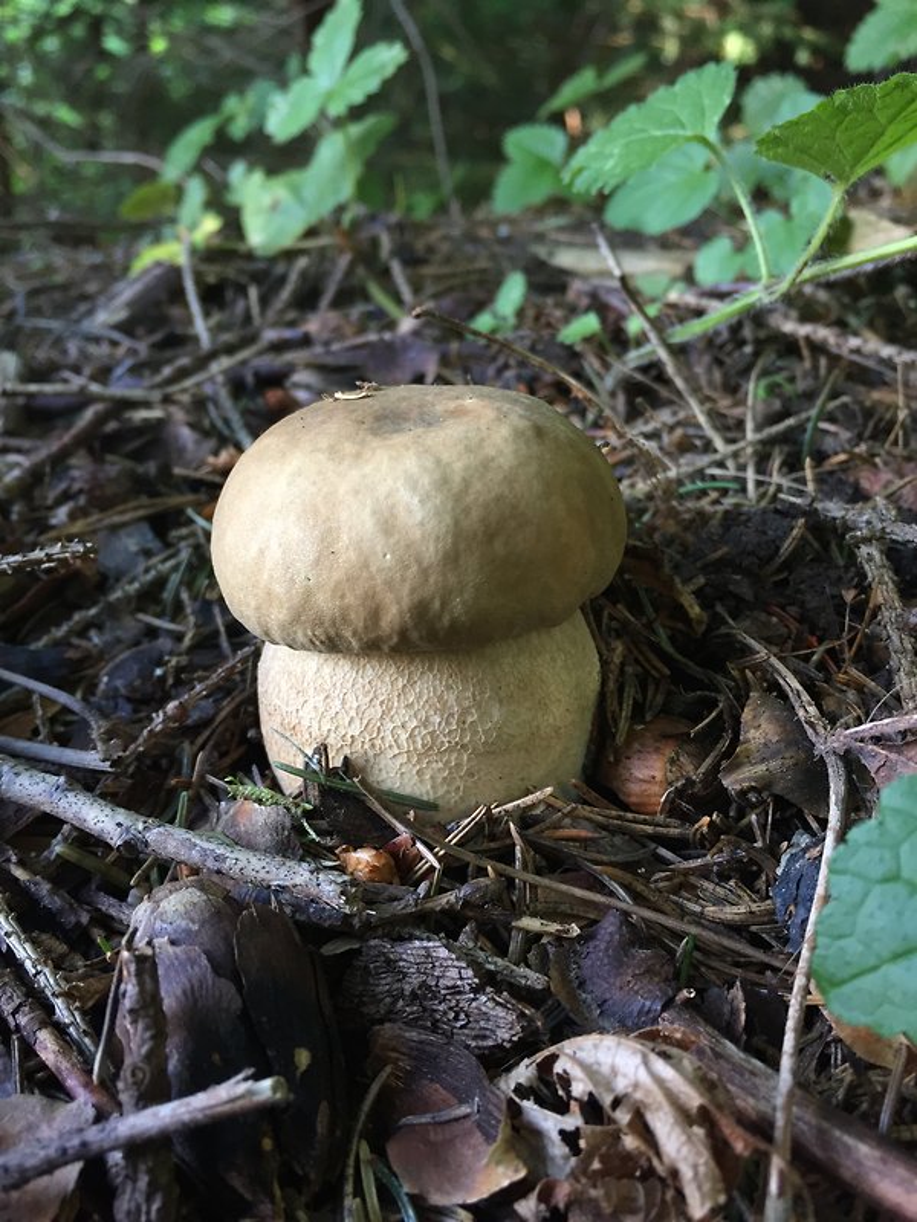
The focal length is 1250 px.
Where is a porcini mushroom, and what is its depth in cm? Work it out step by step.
Location: (424, 585)
Opposite edges: (362, 399), (494, 799)
Apparent span = sqrt((494 - 362)**2 + (799 - 399)**2) = 421 px
True span ~ 7.4 cm
Depth = focal length * true span / apparent span = 1250 * 7.4 / 421 = 22.0 cm
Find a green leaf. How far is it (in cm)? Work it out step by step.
Location: (654, 129)
Opposite edges: (570, 182), (734, 77)
Apparent span = sqrt((734 - 570)**2 + (182 - 77)**2) = 195 px
True span ~ 4.3 cm
Depth = focal length * true span / apparent span = 1250 * 4.3 / 195 = 27.6 cm
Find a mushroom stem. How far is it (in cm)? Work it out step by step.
Location: (439, 715)
Opposite edges: (262, 718), (592, 712)
Apparent span = sqrt((592 - 262)**2 + (718 - 712)**2) = 330 px
True span ~ 6.2 cm
Depth = focal length * true span / apparent span = 1250 * 6.2 / 330 = 23.5 cm
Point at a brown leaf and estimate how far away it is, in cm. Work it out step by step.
Location: (442, 1118)
Opposite edges: (392, 1024), (482, 1199)
Apparent span = sqrt((482 - 392)**2 + (1199 - 1024)**2) = 197 px
True span ~ 3.0 cm
Depth = focal length * true span / apparent span = 1250 * 3.0 / 197 = 19.0 cm
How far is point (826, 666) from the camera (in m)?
0.250
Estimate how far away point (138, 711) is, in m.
0.261
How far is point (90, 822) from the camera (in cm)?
22.2
